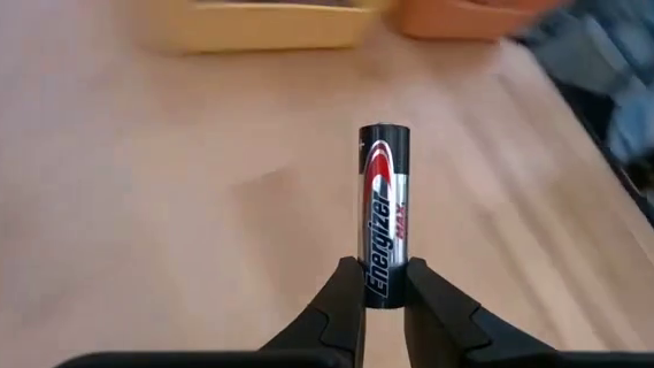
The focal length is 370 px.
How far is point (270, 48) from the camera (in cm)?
29.8
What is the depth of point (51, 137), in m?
0.210
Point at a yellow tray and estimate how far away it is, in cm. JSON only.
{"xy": [185, 24], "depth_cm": 23.9}
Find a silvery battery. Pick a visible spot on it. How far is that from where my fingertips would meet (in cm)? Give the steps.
Where the fingertips would meet: at (390, 276), depth: about 11.0 cm
Silvery battery: at (384, 137), depth: about 9.9 cm
Ahead = object depth - fingertip depth = 9.9 - 11.0 = -1.1 cm
Right of the fingertips: about -0.3 cm
Down from the fingertips: about -3.9 cm
Straight-line distance = sqrt(ahead^2 + right^2 + down^2) = sqrt((-1.1)^2 + (-0.3)^2 + (-3.9)^2) = 4.1 cm
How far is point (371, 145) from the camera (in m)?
0.100
